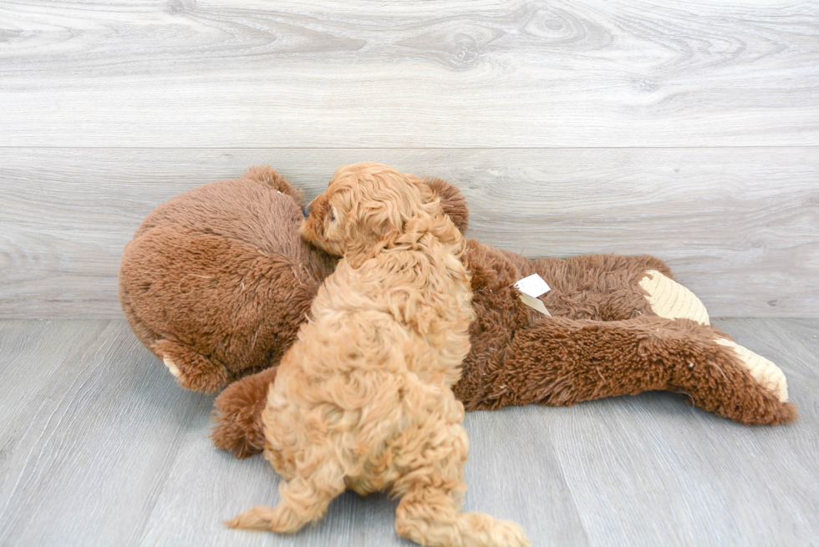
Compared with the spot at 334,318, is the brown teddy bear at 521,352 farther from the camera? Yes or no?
Yes
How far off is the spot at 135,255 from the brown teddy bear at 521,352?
35.7 centimetres
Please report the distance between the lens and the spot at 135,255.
63.0 centimetres
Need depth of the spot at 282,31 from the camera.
69.3 centimetres
